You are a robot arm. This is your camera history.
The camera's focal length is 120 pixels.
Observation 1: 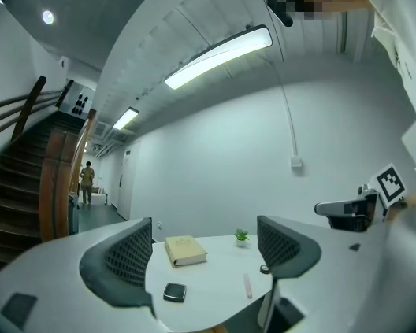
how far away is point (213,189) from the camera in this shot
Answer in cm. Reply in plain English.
The distance between the lens and point (213,189) is 132 centimetres.
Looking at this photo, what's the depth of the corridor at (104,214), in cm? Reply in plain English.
The distance between the lens and the corridor at (104,214) is 266 centimetres.
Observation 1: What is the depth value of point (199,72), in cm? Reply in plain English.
The range from the camera to point (199,72) is 102 centimetres.
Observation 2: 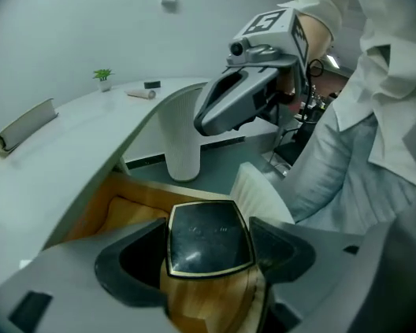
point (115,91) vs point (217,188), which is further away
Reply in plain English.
Between point (115,91) and point (217,188), the more distant from the lens is point (217,188).
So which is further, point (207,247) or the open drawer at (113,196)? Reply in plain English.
Depth comparison of point (207,247) and the open drawer at (113,196): the farther is the open drawer at (113,196).
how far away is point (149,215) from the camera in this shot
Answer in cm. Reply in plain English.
The distance from the camera to point (149,215) comes out to 23 centimetres.
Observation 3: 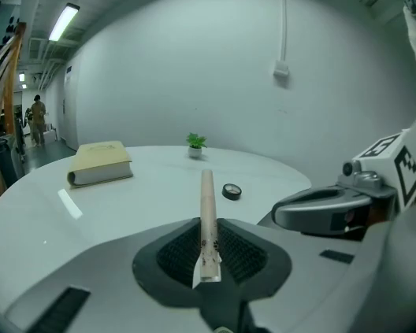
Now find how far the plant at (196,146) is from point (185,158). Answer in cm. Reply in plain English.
The 3D distance between point (185,158) and the plant at (196,146) comes to 7 centimetres.
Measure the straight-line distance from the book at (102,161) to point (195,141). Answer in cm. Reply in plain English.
As the crow flies, the book at (102,161) to point (195,141) is 34 centimetres.
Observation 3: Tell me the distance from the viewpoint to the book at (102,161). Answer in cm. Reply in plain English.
The photo places the book at (102,161) at a depth of 24 centimetres.
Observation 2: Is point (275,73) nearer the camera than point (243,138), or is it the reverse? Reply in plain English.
Measured from the camera, the closer of point (275,73) and point (243,138) is point (275,73).
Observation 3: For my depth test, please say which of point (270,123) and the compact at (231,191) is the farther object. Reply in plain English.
Of point (270,123) and the compact at (231,191), the more distant from the viewpoint is point (270,123).
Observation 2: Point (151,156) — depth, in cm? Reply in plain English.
Point (151,156) has a depth from the camera of 113 centimetres.
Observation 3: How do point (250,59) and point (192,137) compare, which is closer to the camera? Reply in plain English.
Of point (250,59) and point (192,137), nearest the camera position is point (192,137).
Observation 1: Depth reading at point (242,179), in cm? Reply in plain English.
The distance from the camera to point (242,179) is 115 centimetres.
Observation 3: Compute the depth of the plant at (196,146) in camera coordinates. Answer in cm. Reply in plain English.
From the lens, the plant at (196,146) is about 49 centimetres away.
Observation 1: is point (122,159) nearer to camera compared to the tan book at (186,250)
no
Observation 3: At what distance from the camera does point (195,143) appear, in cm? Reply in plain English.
The z-distance from the camera to point (195,143) is 48 centimetres.
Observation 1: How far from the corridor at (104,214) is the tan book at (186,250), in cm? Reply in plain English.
As the crow flies, the tan book at (186,250) to the corridor at (104,214) is 372 centimetres.
